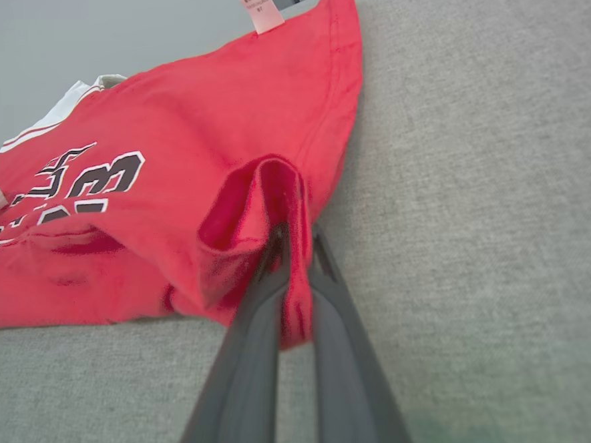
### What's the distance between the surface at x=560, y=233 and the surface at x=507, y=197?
Taking depth into account, the surface at x=560, y=233 and the surface at x=507, y=197 are 2 centimetres apart.

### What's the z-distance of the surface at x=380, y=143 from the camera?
Relative to the camera, the surface at x=380, y=143 sits at a depth of 14 centimetres.

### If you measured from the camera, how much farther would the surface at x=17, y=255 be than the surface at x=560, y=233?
With the surface at x=560, y=233 set to zero depth, the surface at x=17, y=255 sits at 9 centimetres.

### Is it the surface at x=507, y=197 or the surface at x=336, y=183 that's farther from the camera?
When the surface at x=507, y=197 and the surface at x=336, y=183 are compared by camera distance, the farther is the surface at x=336, y=183.

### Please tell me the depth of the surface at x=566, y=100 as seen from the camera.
The surface at x=566, y=100 lies at roughly 12 centimetres from the camera.

